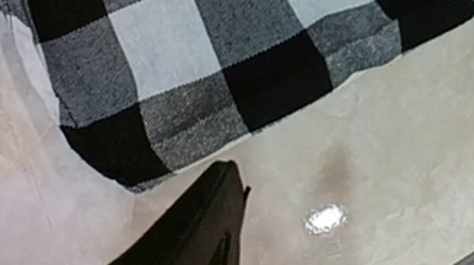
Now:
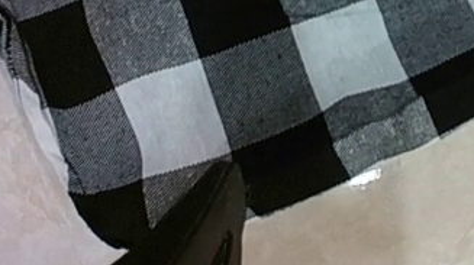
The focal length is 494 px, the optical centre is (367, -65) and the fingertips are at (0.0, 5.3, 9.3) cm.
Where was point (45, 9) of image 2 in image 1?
out of view
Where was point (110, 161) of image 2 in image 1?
[103, 90]
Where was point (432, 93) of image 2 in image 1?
[403, 16]
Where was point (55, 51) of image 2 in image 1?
out of view
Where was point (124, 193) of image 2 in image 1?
[118, 120]
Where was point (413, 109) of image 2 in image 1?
[389, 29]
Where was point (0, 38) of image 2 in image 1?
out of view
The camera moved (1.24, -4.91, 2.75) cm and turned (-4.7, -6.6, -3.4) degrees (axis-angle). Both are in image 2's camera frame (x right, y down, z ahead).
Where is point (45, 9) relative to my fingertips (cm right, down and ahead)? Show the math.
Match in image 1: out of view, so can't triangulate
Estimated depth ≈ 16.5 cm
Right of the camera ≈ -12.7 cm
Down from the camera ≈ 2.9 cm
From the fingertips = (right, down, depth) - fingertips = (-12.7, 2.9, 16.5) - (0.0, 5.3, 9.3) = (-12.7, -2.4, 7.2) cm
Between the fingers? no
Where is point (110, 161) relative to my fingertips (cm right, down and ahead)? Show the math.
Match in image 1: (103, 90)
Lens distortion: too large to triangulate
Estimated depth ≈ 16.9 cm
Right of the camera ≈ -10.5 cm
Down from the camera ≈ 9.2 cm
From the fingertips = (right, down, depth) - fingertips = (-10.5, 9.2, 16.9) - (0.0, 5.3, 9.3) = (-10.5, 3.9, 7.6) cm
Between the fingers? no
